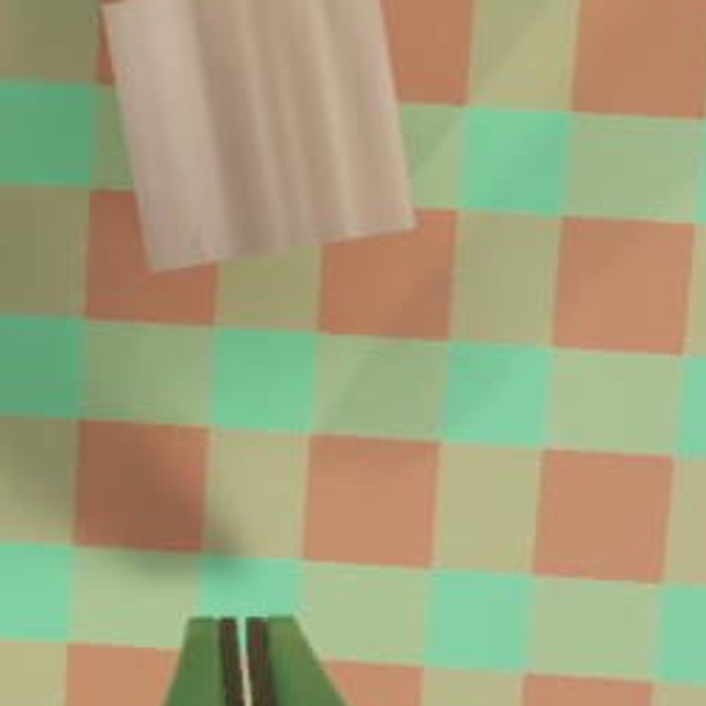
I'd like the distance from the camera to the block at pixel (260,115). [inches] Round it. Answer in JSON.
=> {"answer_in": 5}
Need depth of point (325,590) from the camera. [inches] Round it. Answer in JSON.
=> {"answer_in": 6}
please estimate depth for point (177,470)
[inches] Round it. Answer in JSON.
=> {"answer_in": 6}
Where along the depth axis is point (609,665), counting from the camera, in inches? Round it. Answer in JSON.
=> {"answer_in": 7}
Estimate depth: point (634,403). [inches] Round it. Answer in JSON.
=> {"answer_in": 6}
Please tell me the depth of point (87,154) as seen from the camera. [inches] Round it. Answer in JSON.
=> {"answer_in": 6}
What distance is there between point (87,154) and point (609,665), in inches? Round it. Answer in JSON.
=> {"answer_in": 3}
